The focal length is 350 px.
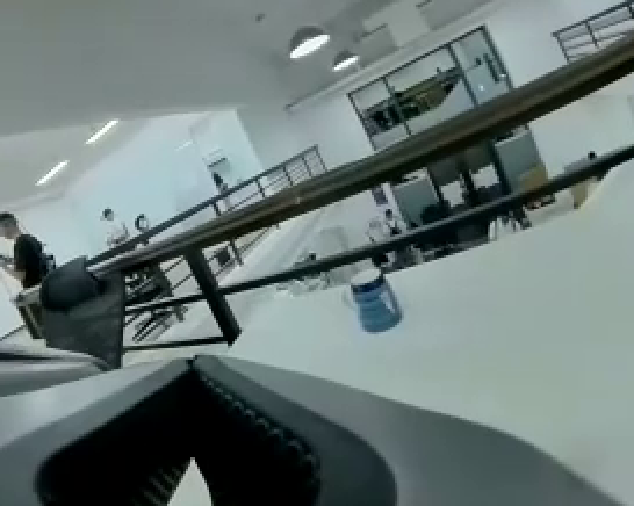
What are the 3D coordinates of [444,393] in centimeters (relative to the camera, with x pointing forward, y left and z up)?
(47.7, -17.3, -18.5)

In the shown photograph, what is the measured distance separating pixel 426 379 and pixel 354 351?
0.511ft

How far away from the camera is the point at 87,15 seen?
2.19 metres

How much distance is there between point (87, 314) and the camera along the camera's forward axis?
1.16 metres

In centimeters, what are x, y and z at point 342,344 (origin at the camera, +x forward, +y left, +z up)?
(67.8, -5.0, -17.0)

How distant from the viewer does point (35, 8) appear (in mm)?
1729

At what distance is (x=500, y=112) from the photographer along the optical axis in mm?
782

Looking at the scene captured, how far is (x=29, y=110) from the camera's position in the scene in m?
1.89

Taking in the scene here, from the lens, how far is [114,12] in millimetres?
2473

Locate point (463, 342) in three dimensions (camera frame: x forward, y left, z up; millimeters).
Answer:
(554, -225, -136)

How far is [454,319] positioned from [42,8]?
3.34 metres

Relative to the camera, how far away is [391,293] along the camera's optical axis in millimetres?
673

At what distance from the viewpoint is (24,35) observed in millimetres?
1707

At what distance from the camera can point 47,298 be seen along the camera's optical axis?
1.16m
